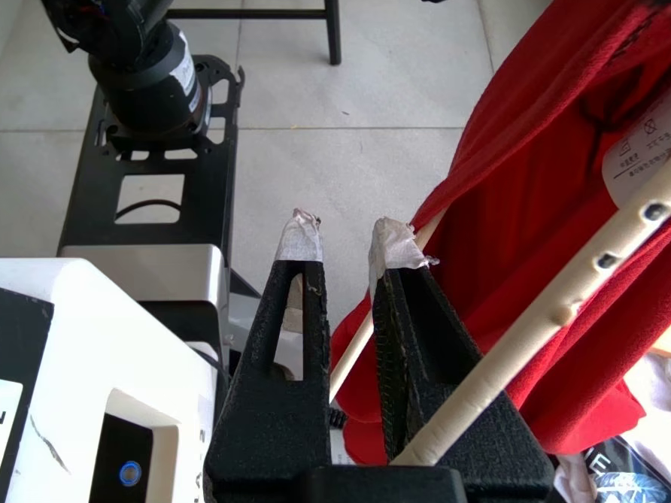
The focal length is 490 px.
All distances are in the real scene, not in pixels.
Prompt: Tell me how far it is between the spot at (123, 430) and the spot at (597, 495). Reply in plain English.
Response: roughly 42.0 cm

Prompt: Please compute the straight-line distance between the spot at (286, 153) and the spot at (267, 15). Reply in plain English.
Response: roughly 33.7 cm

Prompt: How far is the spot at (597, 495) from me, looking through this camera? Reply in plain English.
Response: Approximately 45.5 cm.

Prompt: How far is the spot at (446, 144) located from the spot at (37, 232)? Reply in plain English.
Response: They're about 90.4 cm apart.

